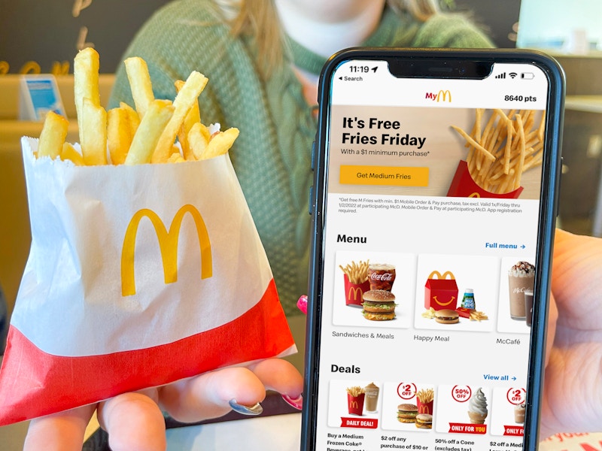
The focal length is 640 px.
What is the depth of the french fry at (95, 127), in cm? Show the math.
Edge pixels: (90, 99), (90, 165)
Physical span ≈ 2.0 cm
Apparent span = 165 − 99 = 66 px
Distance = focal length × physical span / apparent span = 640 × 2.0 / 66 = 19.4 cm
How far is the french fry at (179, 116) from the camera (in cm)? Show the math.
Edge pixels: (200, 72), (153, 163)
Physical span ≈ 3.3 cm
Apparent span = √((200 − 153)² + (163 − 72)²) = 102 px
Distance = focal length × physical span / apparent span = 640 × 3.3 / 102 = 20.7 cm
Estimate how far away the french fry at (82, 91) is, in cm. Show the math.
Edge pixels: (79, 51), (81, 140)
Physical span ≈ 2.8 cm
Apparent span = √((81 − 79)² + (140 − 51)²) = 89 px
Distance = focal length × physical span / apparent span = 640 × 2.8 / 89 = 20.1 cm
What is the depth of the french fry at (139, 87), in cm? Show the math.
Edge pixels: (127, 58), (142, 118)
Physical span ≈ 2.1 cm
Apparent span = √((142 − 127)² + (118 − 58)²) = 62 px
Distance = focal length × physical span / apparent span = 640 × 2.1 / 62 = 21.7 cm
